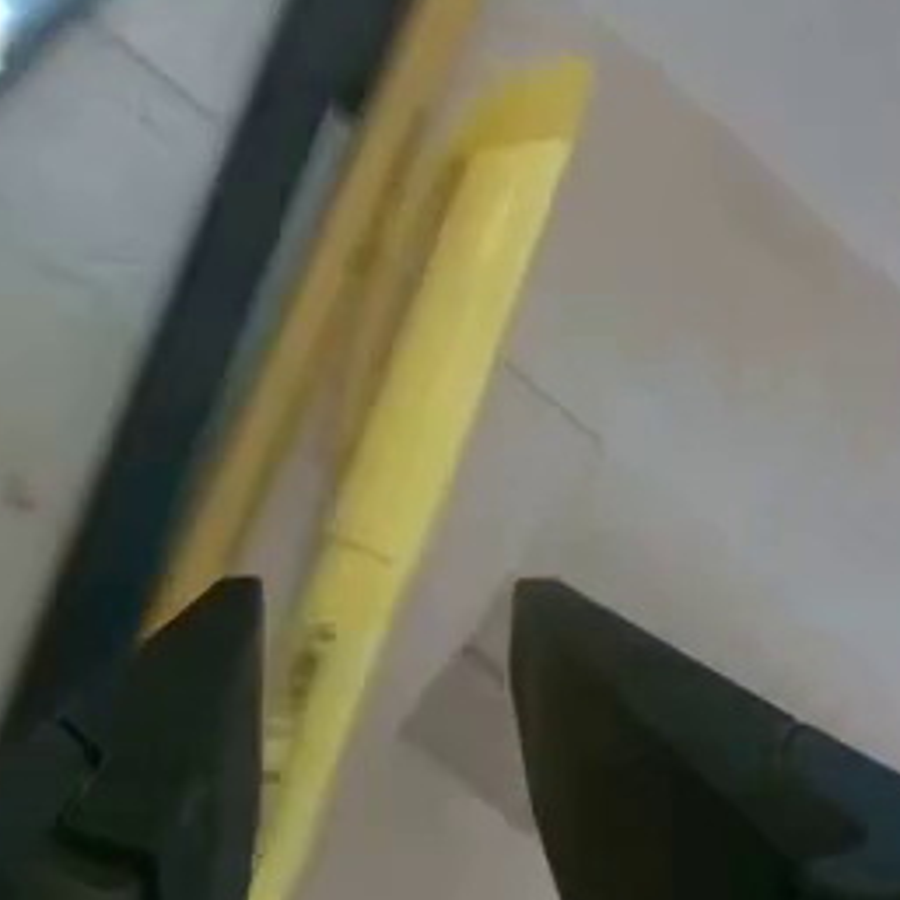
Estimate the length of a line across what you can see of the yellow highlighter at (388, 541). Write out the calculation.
Physical span ≈ 1.0 cm
Edge pixels: (332, 521), (421, 554)
Span in the image = √((421 - 332)² + (554 - 521)²) = 95 px
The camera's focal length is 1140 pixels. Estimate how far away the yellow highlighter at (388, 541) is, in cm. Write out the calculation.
Depth = focal length · physical span / span in the image = 1140 · 1.0 / 95 = 12.0 cm
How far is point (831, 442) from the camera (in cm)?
14.9
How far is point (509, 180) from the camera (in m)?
0.131
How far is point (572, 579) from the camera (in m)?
0.141
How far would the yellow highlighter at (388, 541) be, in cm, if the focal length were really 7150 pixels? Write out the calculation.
Depth = focal length · physical span / span in the image = 7150 · 1.0 / 95 = 75.3 cm
